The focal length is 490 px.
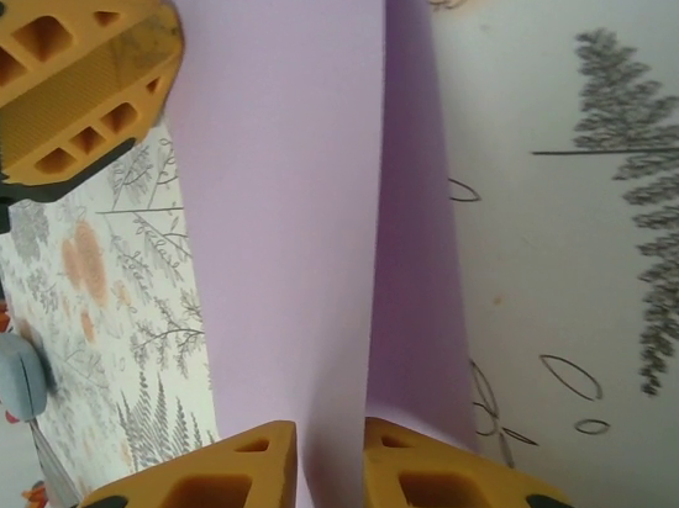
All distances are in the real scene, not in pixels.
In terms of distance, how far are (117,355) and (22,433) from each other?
1.676 ft

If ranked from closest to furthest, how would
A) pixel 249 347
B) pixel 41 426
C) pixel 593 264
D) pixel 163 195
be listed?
pixel 593 264
pixel 249 347
pixel 163 195
pixel 41 426

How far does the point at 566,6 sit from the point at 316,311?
7.5 cm

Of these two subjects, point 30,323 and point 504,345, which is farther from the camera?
point 30,323

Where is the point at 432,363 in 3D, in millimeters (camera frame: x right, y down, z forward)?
(18, 21, 95)

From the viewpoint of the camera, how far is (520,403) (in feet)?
0.272

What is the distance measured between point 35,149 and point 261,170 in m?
0.066

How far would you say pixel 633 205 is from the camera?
2.56 inches

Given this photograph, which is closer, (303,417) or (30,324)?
(303,417)

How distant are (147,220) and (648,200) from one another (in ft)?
0.543

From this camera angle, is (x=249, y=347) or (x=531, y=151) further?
(x=249, y=347)

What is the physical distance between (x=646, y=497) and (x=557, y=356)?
0.023 metres

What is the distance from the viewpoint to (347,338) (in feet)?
0.348

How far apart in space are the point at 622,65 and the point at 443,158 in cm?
2.9

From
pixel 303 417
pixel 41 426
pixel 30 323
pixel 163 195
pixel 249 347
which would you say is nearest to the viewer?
pixel 303 417

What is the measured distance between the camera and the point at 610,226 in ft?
0.221

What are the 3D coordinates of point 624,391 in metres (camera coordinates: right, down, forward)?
(0.041, 0.020, 0.070)

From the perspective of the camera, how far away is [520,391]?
0.271ft

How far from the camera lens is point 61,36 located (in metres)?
0.111

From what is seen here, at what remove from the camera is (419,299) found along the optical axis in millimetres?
94

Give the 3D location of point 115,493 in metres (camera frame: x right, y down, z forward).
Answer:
(-0.030, 0.032, 0.063)

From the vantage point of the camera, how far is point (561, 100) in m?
0.069

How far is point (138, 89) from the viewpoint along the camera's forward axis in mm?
136
